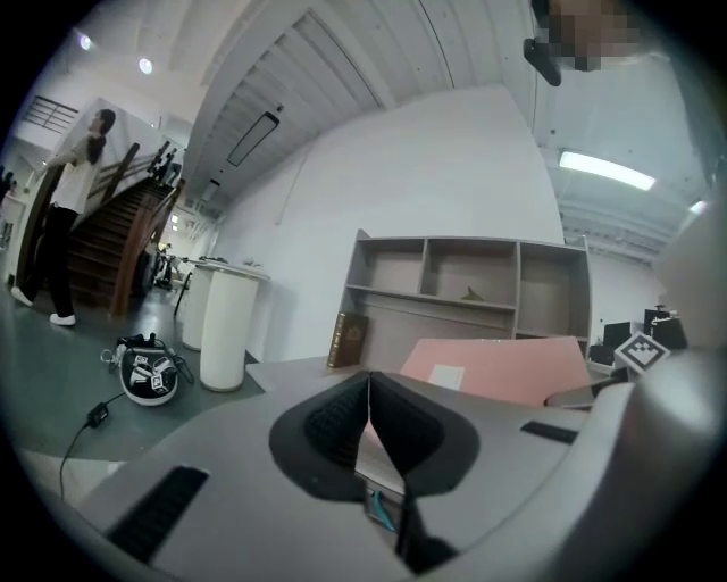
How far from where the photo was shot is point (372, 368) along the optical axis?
710 millimetres

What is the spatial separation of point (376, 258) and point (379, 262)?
0.03 metres

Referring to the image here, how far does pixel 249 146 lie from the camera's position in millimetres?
1428

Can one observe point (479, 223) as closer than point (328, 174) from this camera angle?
Yes

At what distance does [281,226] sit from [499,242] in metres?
1.58

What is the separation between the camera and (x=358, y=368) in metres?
0.68

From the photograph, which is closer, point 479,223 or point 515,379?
point 515,379

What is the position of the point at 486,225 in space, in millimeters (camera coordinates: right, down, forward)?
(503, -269, 602)

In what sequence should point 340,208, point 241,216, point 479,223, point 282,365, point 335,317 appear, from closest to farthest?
point 282,365
point 479,223
point 335,317
point 340,208
point 241,216

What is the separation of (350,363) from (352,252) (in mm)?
472

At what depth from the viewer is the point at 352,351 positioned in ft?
2.29

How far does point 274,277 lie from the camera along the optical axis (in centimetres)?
127.2

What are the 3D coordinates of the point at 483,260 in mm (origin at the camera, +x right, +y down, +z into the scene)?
(448, -112, 574)

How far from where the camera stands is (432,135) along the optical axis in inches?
32.43

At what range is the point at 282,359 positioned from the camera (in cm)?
103.7

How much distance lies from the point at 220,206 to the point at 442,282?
526.2 centimetres

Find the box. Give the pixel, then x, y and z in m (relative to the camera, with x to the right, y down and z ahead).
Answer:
(500, 366), at (0.221, 0.125, 0.225)

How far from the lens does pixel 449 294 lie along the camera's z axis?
61.9 cm
